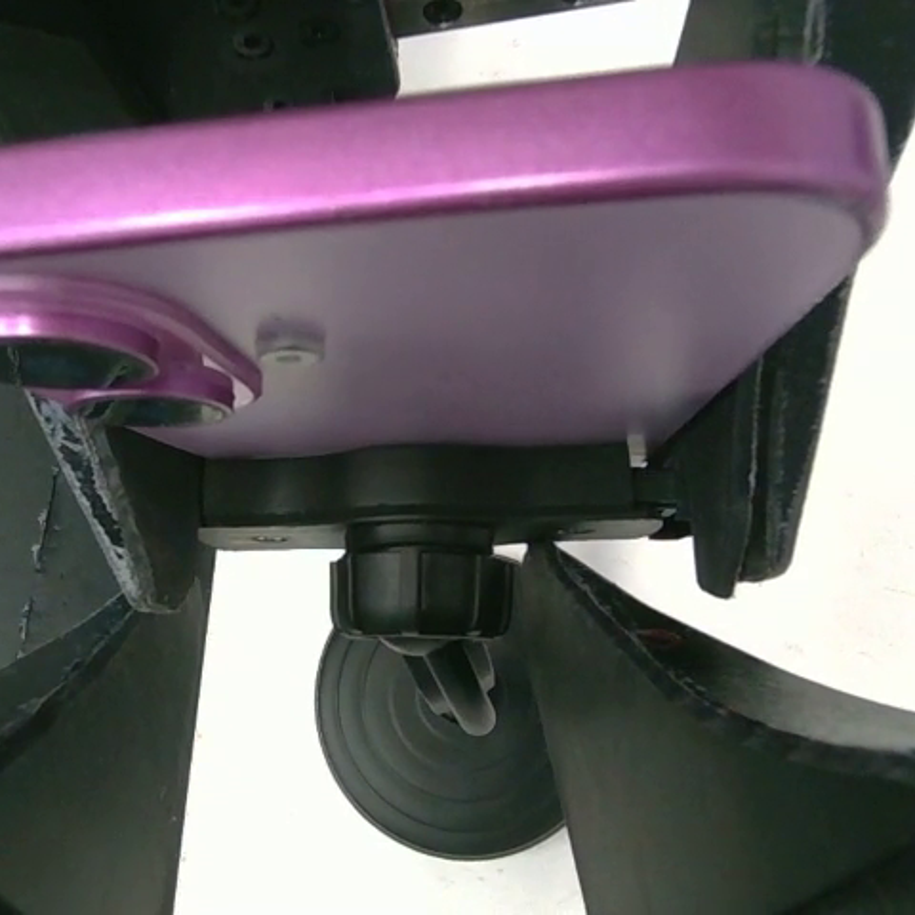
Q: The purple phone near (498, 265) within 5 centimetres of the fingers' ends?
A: No.
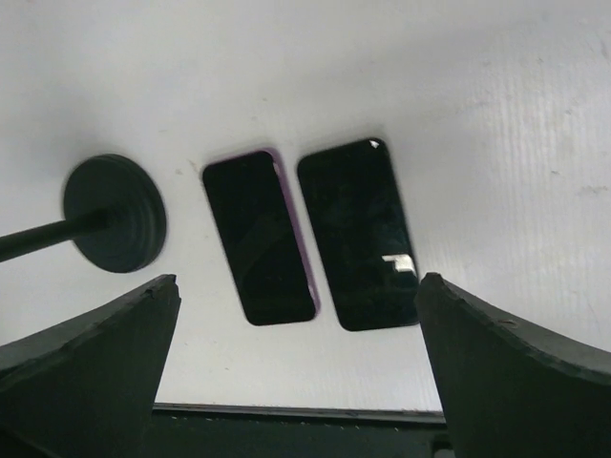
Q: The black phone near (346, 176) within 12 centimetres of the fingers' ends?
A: No.
